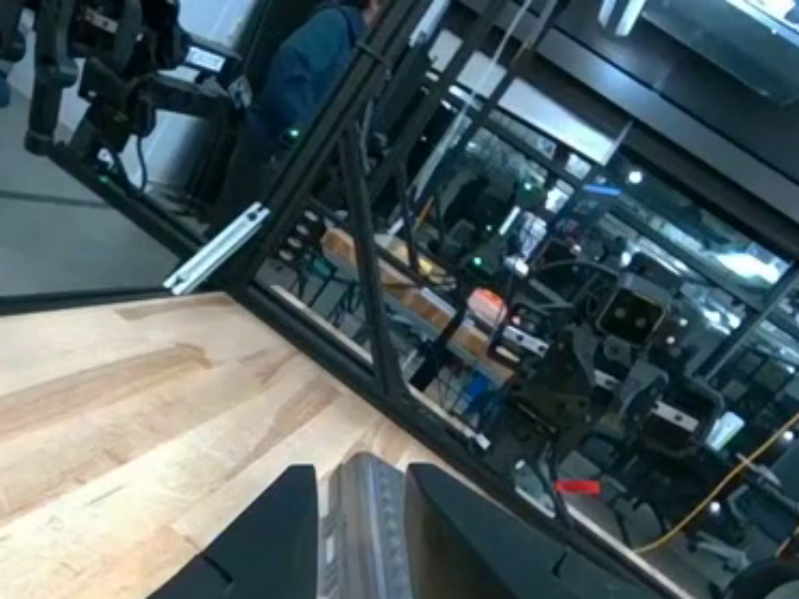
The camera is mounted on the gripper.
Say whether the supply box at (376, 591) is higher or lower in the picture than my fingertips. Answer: lower
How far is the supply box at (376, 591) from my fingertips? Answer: about 256 millimetres
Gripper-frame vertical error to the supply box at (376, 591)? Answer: down: 165 millimetres
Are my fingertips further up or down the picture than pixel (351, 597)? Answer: up
